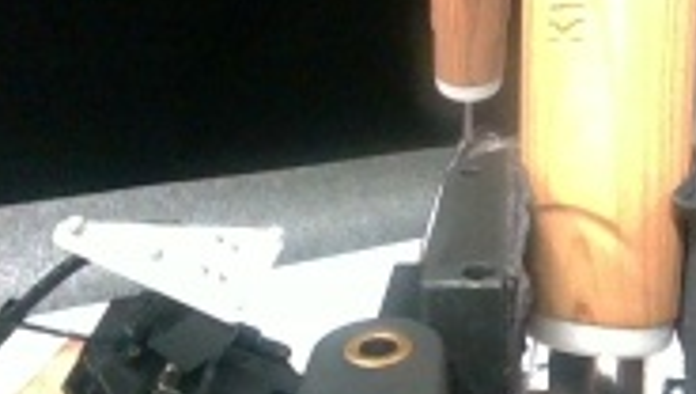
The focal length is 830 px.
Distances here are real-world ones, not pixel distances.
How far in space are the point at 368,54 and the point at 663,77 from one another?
1.32m

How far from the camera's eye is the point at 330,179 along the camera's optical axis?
4.977 feet

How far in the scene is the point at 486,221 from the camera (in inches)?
3.38

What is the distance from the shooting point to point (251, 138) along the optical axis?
4.701 feet

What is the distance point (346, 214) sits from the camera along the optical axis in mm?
1437

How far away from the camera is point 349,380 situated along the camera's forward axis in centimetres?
6.8

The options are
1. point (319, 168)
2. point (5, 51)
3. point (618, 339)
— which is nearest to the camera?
point (618, 339)

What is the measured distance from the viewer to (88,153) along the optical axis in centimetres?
137.9

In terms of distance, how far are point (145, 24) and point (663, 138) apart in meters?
1.24

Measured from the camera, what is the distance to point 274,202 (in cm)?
146.4

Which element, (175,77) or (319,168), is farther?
(319,168)

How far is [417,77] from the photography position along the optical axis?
145.4 centimetres

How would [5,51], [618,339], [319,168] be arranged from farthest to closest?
[319,168] → [5,51] → [618,339]

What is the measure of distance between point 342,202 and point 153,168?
0.31 m

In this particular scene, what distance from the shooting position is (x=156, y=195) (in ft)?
4.91

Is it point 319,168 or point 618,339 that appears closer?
point 618,339

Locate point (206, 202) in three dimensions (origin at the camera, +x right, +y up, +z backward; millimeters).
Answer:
(-229, -9, -1468)

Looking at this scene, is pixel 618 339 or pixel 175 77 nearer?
pixel 618 339

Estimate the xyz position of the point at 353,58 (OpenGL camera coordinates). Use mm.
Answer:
(15, 230, -1390)

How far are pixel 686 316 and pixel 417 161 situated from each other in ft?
4.87

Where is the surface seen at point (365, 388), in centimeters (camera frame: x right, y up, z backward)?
(0.2, -1.5, -6.7)

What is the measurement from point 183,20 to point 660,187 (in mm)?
1242

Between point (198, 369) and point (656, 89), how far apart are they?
29.7 centimetres
